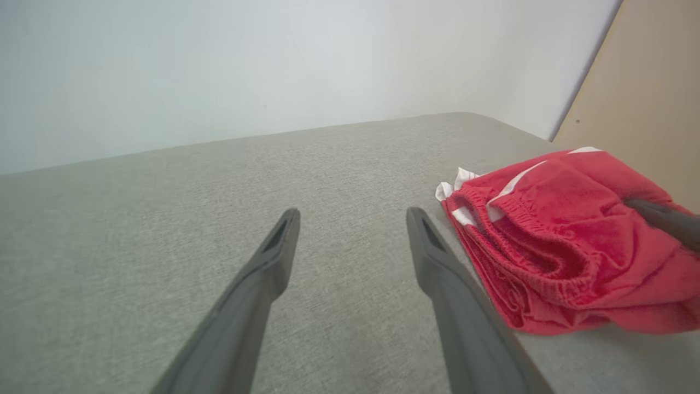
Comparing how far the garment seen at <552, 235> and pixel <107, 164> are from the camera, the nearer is the garment seen at <552, 235>.
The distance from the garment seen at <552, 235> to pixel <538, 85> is 37.4 in.
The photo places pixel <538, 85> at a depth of 34.5 in.
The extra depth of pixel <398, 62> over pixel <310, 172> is 12.9 in.
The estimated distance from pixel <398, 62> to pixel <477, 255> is 21.9 in.
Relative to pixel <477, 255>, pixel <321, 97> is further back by 14.3 in.
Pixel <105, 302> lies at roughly 5.9 in from the camera.
